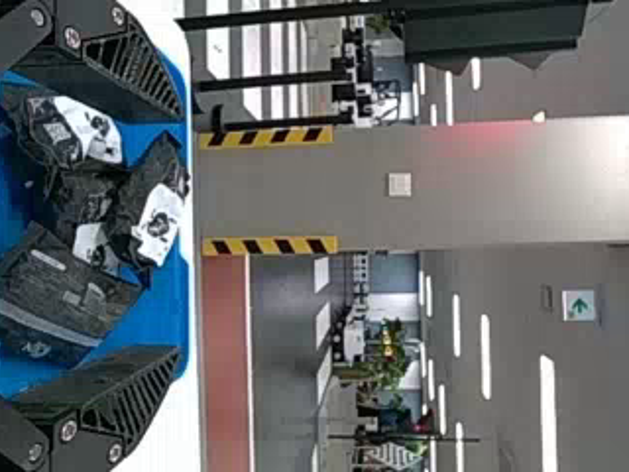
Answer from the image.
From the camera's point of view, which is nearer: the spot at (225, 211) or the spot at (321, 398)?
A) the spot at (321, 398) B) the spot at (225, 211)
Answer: B
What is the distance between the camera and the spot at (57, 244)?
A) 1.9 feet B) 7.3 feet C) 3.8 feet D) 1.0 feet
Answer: D
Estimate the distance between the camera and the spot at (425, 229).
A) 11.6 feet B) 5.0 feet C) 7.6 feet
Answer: C
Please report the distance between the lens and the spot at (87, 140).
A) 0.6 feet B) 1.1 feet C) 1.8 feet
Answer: B
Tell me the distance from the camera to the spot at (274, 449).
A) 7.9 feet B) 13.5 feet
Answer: B
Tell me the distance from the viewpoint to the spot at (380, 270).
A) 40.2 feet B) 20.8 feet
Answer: A
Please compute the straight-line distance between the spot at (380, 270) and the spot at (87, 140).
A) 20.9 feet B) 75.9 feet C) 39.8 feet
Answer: C
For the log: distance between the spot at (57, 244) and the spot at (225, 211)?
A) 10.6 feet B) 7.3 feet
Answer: B
